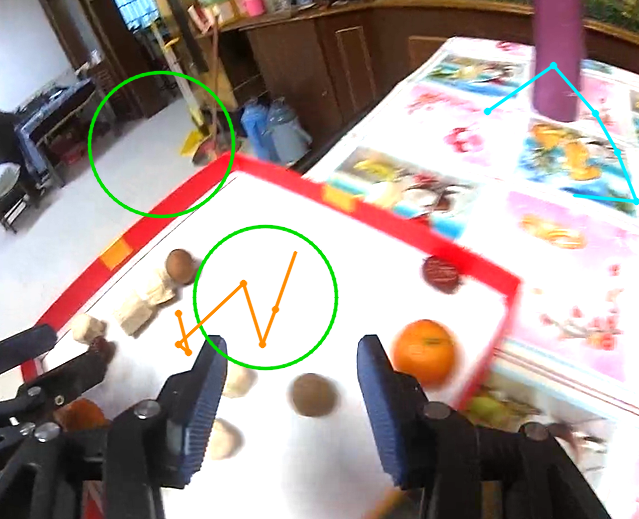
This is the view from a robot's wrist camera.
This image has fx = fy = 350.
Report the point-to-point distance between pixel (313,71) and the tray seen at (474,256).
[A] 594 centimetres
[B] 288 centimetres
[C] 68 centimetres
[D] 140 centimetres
D
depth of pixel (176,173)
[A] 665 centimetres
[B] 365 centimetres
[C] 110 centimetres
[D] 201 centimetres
D
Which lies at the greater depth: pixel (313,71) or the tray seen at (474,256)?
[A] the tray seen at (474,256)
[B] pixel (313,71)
B
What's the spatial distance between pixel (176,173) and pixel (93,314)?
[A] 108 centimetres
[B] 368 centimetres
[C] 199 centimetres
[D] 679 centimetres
C
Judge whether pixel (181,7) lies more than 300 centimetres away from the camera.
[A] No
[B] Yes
A
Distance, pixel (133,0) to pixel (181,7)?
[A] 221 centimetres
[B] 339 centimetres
B
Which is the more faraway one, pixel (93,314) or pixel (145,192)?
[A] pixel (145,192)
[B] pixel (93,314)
A
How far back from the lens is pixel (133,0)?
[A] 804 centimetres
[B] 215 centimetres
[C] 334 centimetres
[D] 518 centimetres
C
